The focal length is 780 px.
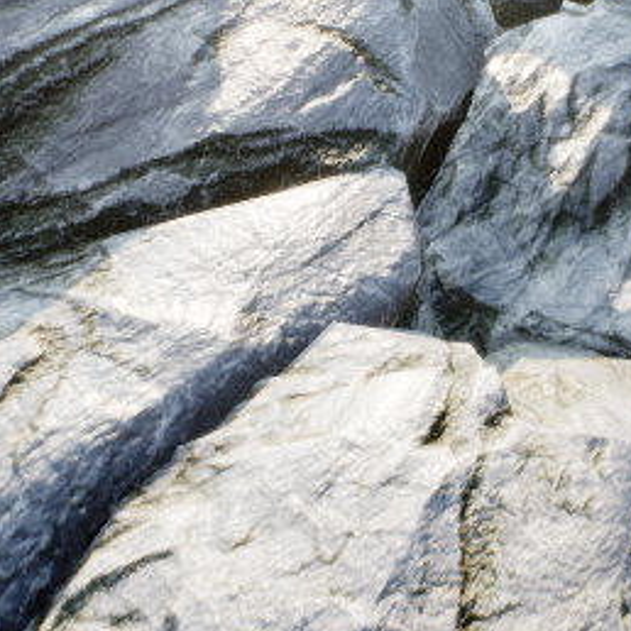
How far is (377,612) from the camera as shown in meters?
4.15

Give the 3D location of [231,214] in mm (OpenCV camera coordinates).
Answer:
(-839, -1086, 8086)

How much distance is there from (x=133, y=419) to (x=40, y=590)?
48.5 inches

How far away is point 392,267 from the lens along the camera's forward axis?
7.03 metres

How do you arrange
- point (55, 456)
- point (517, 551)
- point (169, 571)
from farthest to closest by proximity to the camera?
point (55, 456) > point (169, 571) > point (517, 551)

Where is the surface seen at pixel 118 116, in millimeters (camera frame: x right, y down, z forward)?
(-2407, -2519, 9710)

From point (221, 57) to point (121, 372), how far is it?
16.7ft

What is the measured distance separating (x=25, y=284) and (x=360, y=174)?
3588 millimetres

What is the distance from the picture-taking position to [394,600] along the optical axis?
13.6ft

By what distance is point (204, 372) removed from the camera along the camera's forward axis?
636cm

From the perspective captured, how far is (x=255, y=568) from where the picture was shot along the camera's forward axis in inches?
182

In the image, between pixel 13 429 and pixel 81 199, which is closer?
pixel 13 429

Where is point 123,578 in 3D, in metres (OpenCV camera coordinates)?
(-1.13, 1.55, 5.17)

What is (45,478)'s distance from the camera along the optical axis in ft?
19.7

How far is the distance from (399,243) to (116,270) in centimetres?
284

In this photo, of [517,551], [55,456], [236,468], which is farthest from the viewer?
[55,456]

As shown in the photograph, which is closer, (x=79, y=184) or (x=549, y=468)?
(x=549, y=468)

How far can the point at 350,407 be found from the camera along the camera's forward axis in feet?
17.4

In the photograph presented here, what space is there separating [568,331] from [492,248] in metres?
1.58

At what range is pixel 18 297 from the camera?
26.5 ft

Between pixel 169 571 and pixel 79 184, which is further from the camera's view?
pixel 79 184

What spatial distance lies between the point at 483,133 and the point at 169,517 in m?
6.98

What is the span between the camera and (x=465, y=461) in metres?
4.50
